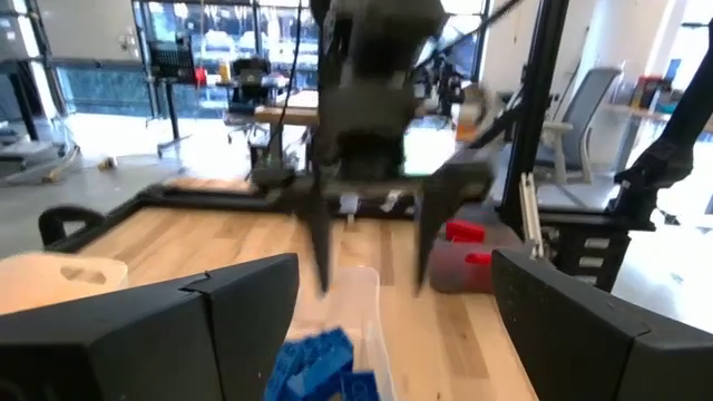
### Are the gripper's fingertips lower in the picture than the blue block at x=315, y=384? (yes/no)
no

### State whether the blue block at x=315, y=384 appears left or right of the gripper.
left

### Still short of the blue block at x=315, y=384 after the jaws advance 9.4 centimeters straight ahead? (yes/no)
yes

